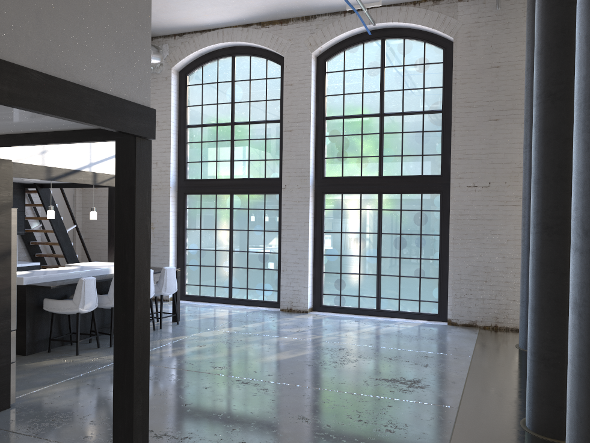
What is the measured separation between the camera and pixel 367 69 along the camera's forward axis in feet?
31.8

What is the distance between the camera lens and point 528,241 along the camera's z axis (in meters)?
7.15

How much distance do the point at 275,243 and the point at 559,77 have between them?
6801 millimetres

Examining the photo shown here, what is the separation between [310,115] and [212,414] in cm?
635

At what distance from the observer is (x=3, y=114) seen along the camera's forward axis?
10.1 ft

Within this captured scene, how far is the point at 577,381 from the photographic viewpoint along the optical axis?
1527 millimetres

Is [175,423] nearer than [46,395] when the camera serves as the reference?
Yes

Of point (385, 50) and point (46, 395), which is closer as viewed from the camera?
point (46, 395)

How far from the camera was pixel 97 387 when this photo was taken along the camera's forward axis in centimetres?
530

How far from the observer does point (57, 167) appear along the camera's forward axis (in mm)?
7604

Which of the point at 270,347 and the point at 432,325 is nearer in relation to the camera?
the point at 270,347

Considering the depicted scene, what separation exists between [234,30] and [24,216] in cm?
519

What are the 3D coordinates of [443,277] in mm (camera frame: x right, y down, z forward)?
(2542, 952, 9112)

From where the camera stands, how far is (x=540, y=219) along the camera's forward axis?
429 cm

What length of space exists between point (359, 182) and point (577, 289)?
8.18 meters

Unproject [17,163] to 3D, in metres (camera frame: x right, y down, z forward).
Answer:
(-3.61, -0.76, 6.96)

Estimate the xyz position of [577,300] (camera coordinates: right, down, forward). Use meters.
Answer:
(0.81, 0.23, 1.54)

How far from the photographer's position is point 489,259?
8595 millimetres

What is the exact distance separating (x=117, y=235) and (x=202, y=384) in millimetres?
2640

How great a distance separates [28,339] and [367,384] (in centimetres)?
412

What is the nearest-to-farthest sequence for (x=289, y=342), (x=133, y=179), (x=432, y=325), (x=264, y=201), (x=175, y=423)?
(x=133, y=179) → (x=175, y=423) → (x=289, y=342) → (x=432, y=325) → (x=264, y=201)

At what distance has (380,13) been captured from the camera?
9.28 metres

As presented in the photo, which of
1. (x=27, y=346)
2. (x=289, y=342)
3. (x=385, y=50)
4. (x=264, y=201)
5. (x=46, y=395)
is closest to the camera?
(x=46, y=395)
